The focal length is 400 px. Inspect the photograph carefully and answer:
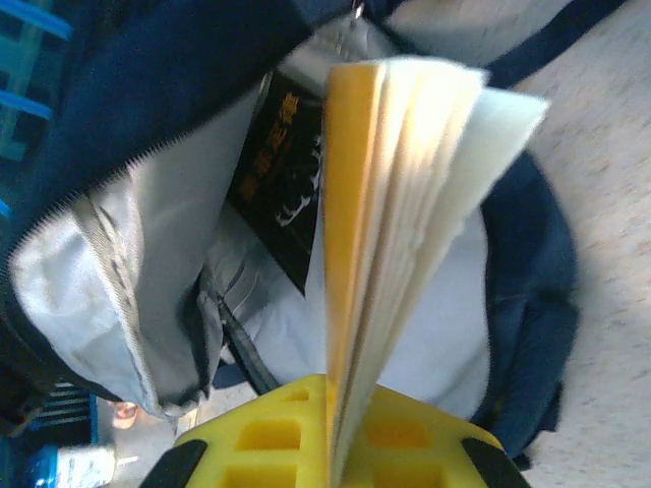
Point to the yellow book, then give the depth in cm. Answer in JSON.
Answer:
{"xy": [376, 203], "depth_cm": 4.9}

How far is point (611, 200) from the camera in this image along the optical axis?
227 millimetres

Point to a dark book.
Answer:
[280,178]

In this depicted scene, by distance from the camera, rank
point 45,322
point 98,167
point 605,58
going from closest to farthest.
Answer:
1. point 98,167
2. point 45,322
3. point 605,58

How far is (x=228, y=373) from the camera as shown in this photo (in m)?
0.433

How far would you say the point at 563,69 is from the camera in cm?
25.5

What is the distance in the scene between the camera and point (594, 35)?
0.803 feet

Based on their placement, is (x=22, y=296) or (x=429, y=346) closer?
(x=22, y=296)

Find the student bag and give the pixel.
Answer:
(154, 92)

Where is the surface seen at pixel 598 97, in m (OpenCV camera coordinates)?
(0.165, -0.092, 0.239)

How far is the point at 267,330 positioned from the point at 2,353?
220 millimetres

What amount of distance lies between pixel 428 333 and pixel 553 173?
0.130 meters

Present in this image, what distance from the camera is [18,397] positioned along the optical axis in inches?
7.01

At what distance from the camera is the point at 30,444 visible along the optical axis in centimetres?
74.6

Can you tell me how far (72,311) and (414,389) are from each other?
0.688 ft

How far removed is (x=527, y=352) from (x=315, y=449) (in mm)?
191

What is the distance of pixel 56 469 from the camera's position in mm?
617

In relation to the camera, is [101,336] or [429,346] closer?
[101,336]

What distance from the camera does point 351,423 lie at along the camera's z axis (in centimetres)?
5.9

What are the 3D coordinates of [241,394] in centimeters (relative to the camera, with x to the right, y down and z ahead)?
(-9.7, 16.7, 45.1)
